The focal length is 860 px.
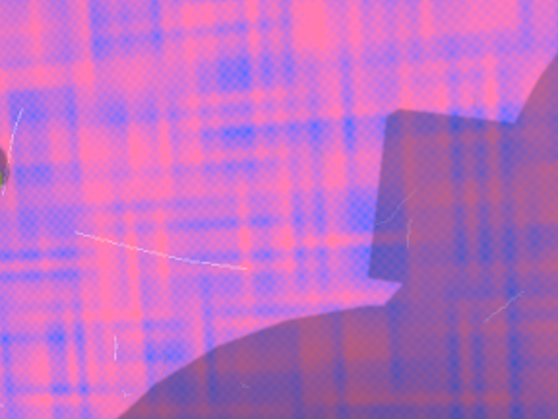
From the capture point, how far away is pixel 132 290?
175 mm

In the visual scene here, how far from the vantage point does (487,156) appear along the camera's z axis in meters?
0.15

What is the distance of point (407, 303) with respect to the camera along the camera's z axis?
0.524 ft

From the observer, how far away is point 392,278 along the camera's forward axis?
0.16 m

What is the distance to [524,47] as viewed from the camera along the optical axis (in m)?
0.15

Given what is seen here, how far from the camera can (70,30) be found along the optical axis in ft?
0.58

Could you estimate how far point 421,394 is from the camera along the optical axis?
159 mm

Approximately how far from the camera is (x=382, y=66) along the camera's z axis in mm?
160

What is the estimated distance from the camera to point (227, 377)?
0.17 meters
